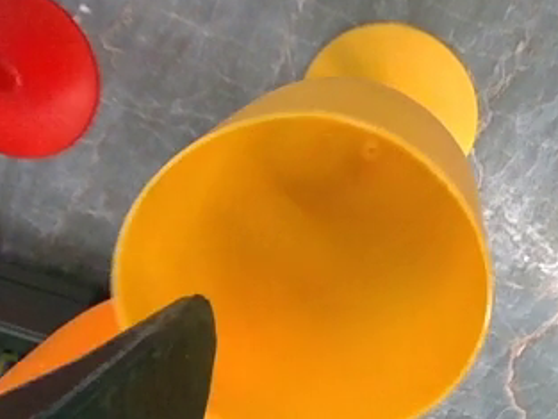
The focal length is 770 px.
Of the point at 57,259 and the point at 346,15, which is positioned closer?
the point at 346,15

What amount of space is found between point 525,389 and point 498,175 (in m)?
0.108

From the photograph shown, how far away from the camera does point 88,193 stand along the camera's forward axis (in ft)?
1.208

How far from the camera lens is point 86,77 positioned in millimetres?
346

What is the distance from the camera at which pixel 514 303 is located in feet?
1.105

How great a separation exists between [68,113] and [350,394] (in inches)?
8.32

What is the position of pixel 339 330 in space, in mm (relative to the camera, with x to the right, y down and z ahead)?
(17, 33, 212)

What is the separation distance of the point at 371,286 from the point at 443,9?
133 millimetres

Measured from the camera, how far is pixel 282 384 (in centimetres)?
19.8

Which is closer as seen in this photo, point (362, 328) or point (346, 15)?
point (362, 328)

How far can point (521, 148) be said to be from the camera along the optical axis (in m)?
0.311

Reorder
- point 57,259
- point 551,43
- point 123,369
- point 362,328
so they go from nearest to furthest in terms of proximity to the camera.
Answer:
point 123,369 → point 362,328 → point 551,43 → point 57,259

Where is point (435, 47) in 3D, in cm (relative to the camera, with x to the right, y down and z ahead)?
(6.3, -6.5, 30.5)

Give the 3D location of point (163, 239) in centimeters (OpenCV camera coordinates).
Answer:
(-2.6, 0.7, 19.0)

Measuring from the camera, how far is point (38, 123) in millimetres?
358

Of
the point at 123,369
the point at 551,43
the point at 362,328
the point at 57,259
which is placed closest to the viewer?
the point at 123,369

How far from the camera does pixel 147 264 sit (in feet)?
0.604

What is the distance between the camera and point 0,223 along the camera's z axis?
385mm

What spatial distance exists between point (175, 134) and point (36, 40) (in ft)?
0.216

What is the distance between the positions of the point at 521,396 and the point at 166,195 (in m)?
0.239

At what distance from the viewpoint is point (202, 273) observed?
207 mm

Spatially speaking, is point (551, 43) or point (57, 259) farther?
point (57, 259)

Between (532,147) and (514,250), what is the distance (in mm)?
48
